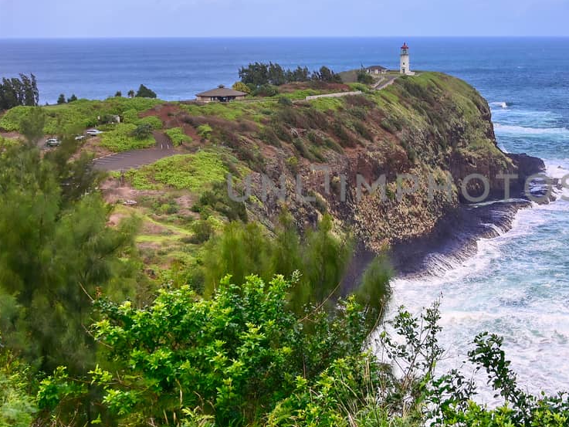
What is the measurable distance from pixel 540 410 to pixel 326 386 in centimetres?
174

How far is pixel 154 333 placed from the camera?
23.3ft

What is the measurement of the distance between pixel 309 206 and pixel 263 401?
23.5 meters

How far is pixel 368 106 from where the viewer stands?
42.5 metres

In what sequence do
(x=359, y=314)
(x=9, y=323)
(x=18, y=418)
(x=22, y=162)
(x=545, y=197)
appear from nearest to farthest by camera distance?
(x=18, y=418) < (x=359, y=314) < (x=9, y=323) < (x=22, y=162) < (x=545, y=197)

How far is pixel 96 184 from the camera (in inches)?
736

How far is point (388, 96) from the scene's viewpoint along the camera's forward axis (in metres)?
46.5

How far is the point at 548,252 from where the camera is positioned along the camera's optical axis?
29.1m

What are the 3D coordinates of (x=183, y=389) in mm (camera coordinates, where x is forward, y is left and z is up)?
(6959, 940, -1696)

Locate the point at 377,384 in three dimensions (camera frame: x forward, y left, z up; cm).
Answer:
(655, -90, -164)

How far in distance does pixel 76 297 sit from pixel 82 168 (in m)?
8.12

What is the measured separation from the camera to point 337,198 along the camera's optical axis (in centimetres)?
3257

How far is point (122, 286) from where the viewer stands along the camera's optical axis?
404 inches

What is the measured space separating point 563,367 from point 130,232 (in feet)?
43.5

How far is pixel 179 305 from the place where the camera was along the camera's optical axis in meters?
7.18

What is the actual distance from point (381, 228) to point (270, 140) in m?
7.01

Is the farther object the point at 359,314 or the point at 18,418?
the point at 359,314

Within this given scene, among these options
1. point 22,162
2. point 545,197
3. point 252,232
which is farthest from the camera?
point 545,197

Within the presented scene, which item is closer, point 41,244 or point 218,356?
point 218,356

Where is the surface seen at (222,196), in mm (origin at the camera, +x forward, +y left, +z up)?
(24999, 2095, 625)

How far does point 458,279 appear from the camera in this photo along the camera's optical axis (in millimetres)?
27416

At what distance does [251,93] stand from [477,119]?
1725 centimetres

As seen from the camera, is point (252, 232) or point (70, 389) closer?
point (70, 389)
